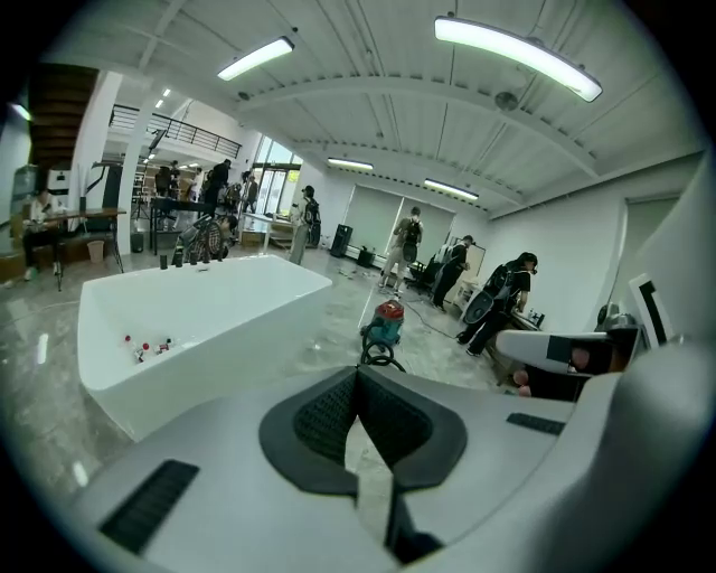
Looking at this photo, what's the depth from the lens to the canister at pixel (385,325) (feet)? 5.5 ft.
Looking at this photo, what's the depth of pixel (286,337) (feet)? 3.3 ft.
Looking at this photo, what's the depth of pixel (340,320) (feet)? 6.6 ft.
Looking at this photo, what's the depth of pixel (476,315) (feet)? 6.4 ft.
